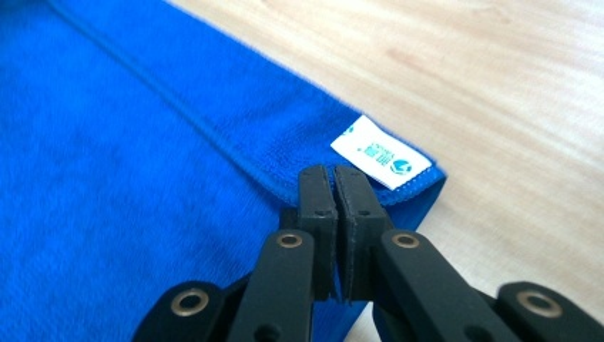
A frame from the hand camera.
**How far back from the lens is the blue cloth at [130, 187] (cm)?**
14.7 centimetres

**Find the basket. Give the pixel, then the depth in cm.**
No basket in view, so I can't say.

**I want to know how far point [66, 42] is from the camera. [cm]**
19.1 centimetres

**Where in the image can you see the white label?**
[381, 160]

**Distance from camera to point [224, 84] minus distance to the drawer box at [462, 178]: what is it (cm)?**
The camera can't see the drawer box from here.

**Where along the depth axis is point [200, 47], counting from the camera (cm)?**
18.3 centimetres

